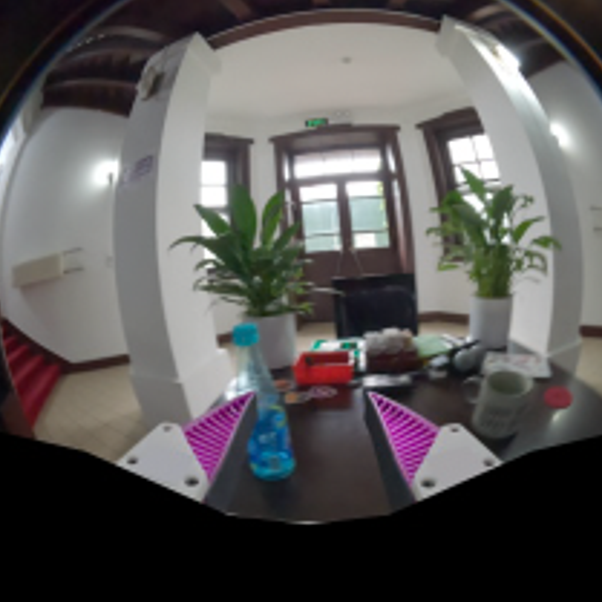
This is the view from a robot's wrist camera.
What distance separates the dark-framed door at pixel x=347, y=200 from the surface at x=421, y=182? Use feet.
5 feet

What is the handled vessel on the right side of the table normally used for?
Drinking hot beverages

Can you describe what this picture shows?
A fisheye view from a gripper facing a dark table with a bottle, a mug and assorted items, with potted plants, white pillars and a glass-paned door behind.

What depth would a depth sensor at the camera report for the dark-framed door at pixel x=347, y=200? Use feet.
15 feet

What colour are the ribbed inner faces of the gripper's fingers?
Magenta

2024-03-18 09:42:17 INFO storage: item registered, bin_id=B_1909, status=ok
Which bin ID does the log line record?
B_1909

